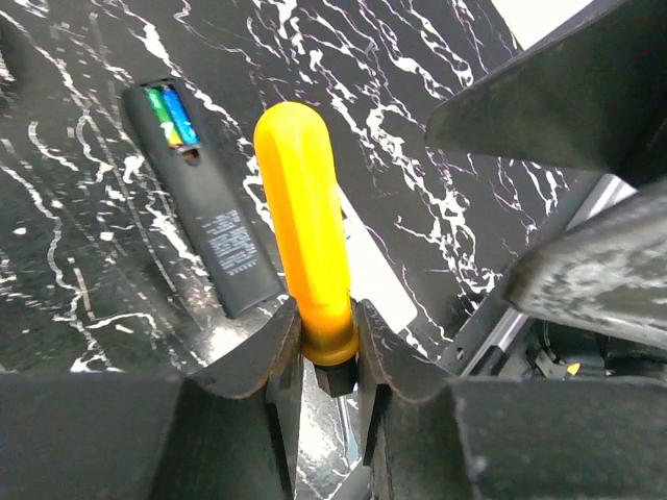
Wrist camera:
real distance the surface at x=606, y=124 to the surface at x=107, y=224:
29 centimeters
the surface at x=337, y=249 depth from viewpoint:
11 centimeters
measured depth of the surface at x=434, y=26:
44 centimeters
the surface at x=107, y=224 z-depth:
28 centimeters
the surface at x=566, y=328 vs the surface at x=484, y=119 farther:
the surface at x=566, y=328
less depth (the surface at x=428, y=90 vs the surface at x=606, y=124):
the surface at x=606, y=124
